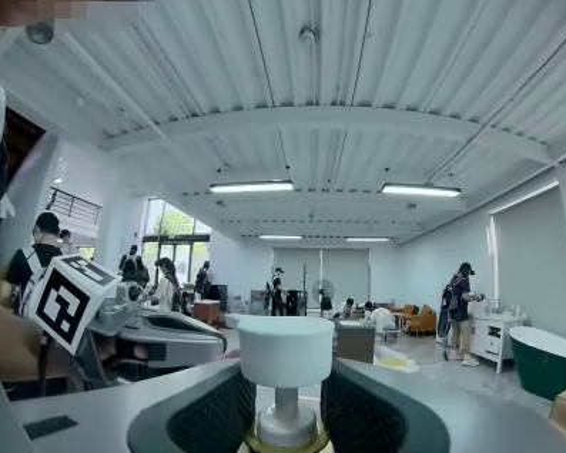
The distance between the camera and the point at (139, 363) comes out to 0.5 feet.
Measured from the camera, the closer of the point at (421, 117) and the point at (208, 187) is the point at (421, 117).
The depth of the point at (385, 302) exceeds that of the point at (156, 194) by 5.9 feet.
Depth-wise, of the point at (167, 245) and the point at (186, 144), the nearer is the point at (186, 144).
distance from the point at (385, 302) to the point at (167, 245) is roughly 20.5 feet
